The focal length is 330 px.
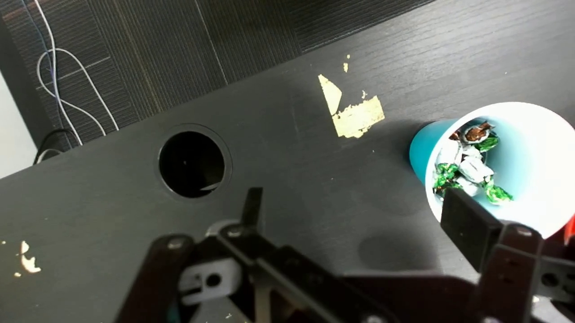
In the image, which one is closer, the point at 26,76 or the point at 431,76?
the point at 431,76

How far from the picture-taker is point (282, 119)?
1.119 feet

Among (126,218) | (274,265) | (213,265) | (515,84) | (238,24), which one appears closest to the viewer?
(274,265)

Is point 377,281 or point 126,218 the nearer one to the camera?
point 377,281

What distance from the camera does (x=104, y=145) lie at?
364 millimetres

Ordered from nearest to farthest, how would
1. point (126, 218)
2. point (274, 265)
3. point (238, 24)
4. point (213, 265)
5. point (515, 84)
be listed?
point (274, 265)
point (213, 265)
point (515, 84)
point (126, 218)
point (238, 24)

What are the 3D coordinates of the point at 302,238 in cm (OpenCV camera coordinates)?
(1.3, 8.4, 36.2)

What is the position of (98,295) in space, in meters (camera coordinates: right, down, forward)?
(-0.233, 0.163, 0.402)

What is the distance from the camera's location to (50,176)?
0.378 metres

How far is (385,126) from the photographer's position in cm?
33.3

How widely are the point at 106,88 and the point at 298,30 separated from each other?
2.130 ft

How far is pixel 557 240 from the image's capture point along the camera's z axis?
0.314m

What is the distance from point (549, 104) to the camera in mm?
314

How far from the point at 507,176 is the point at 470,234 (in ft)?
0.599

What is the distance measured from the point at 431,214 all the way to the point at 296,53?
0.788 m

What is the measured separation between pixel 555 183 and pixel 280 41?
89.5 cm

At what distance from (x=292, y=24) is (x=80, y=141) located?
2.641ft

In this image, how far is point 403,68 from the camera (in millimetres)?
321

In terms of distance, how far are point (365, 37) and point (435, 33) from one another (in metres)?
0.065

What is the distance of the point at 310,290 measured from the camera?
81 millimetres

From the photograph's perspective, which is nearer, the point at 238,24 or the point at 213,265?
the point at 213,265

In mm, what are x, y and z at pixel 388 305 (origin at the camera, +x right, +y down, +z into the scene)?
(24, 36, 82)

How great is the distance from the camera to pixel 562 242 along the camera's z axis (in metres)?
0.306
